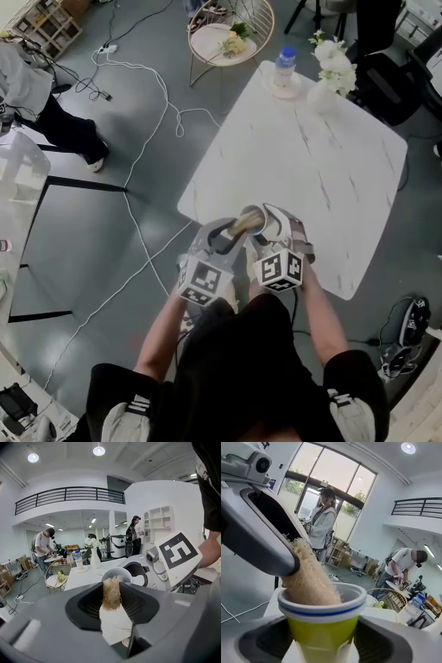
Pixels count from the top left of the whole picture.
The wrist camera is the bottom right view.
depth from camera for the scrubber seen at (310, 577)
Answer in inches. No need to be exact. 3 in
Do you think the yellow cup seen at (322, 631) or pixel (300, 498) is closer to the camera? the yellow cup seen at (322, 631)
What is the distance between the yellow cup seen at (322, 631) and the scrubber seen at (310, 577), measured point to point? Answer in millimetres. 40 mm
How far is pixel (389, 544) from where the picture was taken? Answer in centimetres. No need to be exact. 456 cm
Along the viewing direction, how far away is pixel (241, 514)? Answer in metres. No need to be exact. 0.05 m
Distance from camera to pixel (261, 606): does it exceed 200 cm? nope
